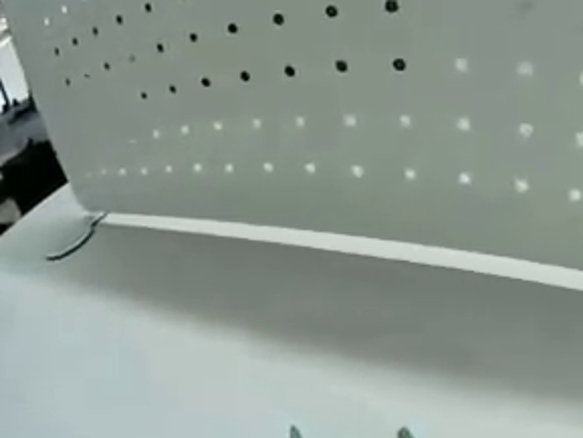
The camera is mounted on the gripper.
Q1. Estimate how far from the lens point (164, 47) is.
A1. 21.7 centimetres.

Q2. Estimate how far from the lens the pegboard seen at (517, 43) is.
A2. 13.6 centimetres.

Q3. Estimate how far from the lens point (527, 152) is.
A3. 15.7 centimetres.

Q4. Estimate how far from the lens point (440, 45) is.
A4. 15.3 centimetres.

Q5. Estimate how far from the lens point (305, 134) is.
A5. 20.9 centimetres.

